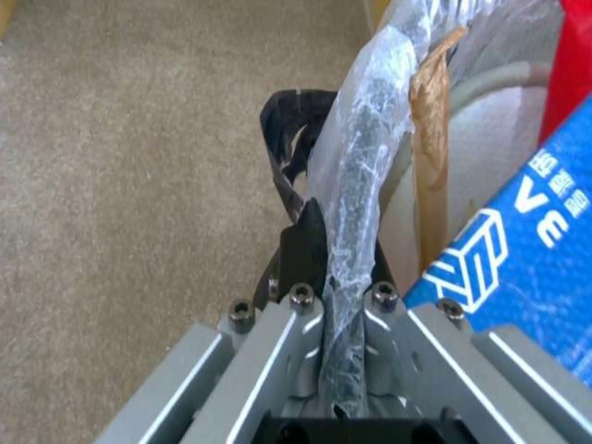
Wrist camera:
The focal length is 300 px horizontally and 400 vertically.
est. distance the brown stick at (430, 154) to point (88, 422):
436 mm
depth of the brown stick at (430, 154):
128 mm
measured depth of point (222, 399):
63 mm
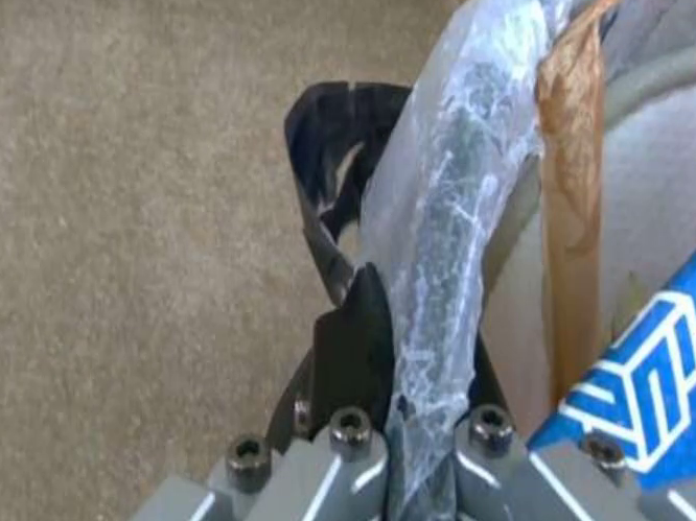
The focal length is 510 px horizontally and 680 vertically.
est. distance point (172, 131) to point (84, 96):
88 mm
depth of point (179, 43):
564 mm
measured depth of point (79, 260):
452 mm
